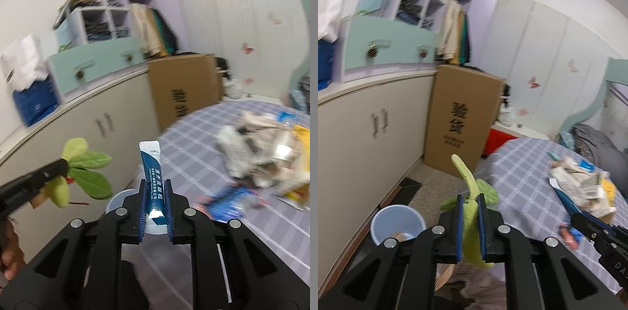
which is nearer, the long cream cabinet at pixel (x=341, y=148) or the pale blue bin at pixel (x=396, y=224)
Should be the long cream cabinet.
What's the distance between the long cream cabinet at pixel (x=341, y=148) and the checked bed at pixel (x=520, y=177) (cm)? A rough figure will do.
~60cm
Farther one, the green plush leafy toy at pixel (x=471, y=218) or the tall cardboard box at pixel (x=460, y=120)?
I'd go with the tall cardboard box.
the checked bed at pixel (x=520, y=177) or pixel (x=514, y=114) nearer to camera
It's the checked bed at pixel (x=520, y=177).
